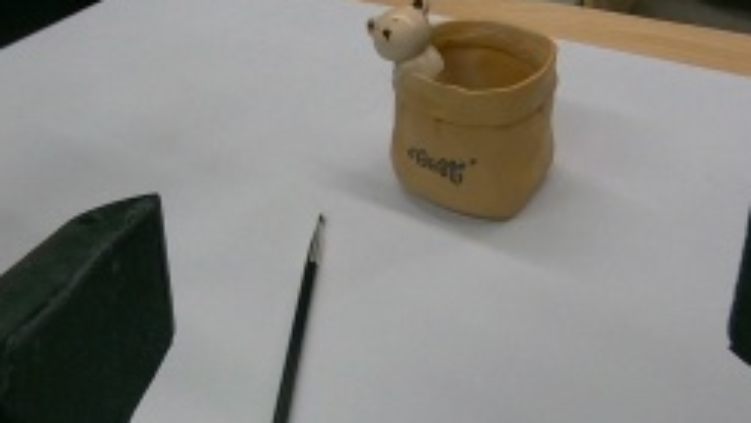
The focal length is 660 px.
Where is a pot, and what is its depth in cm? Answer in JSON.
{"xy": [472, 117], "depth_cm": 29.3}
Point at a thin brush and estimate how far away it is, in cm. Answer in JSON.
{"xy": [290, 351], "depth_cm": 27.9}
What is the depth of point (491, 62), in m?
0.345
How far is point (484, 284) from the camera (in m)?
0.300
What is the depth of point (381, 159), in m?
0.385
